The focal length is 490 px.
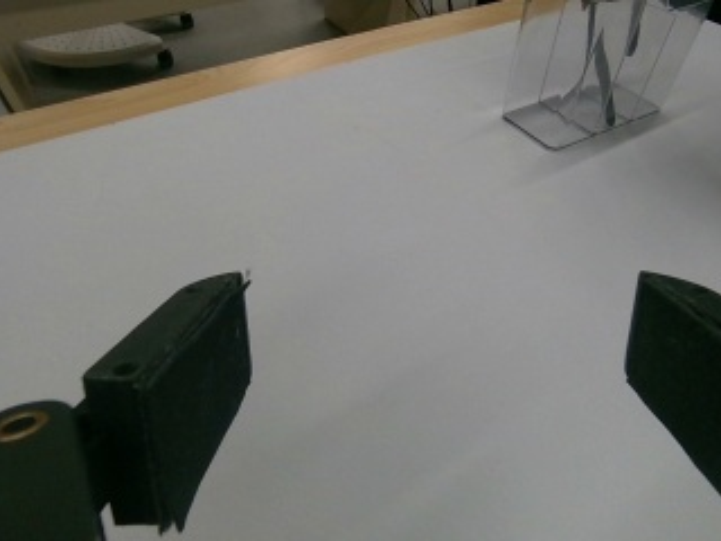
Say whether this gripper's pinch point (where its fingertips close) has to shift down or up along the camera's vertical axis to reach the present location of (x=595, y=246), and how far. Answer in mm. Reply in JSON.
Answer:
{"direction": "up", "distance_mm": 21}

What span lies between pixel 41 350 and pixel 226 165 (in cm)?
15.7

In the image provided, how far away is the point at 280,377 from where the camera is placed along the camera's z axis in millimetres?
223

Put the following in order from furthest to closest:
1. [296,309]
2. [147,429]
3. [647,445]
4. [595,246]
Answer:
[595,246] → [296,309] → [647,445] → [147,429]

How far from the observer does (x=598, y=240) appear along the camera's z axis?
0.919 feet

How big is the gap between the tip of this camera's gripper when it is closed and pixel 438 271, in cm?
15.5

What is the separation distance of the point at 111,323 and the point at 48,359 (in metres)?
0.030

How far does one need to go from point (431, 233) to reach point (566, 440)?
0.135 meters

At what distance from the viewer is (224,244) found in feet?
0.922

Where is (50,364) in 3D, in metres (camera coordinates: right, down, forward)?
(-0.140, 0.042, 0.229)

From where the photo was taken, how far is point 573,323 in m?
0.239

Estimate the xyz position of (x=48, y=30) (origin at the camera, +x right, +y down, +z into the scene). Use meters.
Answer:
(-0.733, -0.566, 1.187)

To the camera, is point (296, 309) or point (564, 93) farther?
point (564, 93)

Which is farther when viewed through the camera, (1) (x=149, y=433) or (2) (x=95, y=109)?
(2) (x=95, y=109)

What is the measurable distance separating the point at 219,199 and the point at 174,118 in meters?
0.107

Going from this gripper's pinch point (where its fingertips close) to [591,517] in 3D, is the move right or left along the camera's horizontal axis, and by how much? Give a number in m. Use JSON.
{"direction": "right", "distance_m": 0.071}

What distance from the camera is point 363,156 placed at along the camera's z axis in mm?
339

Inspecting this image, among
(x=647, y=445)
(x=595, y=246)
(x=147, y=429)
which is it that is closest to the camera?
(x=147, y=429)

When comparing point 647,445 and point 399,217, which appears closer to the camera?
point 647,445

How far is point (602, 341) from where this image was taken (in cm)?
23.2

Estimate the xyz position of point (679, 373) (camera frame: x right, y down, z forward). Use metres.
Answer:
(0.054, 0.017, 0.079)

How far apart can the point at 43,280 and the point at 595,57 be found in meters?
0.344

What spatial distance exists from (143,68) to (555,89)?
174.7 centimetres

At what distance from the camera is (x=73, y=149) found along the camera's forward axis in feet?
1.130

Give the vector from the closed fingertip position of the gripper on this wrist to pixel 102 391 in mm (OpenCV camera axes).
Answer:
(-50, 8, -47)

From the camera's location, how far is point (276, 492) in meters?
0.188

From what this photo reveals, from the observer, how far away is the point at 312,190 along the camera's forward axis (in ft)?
1.031
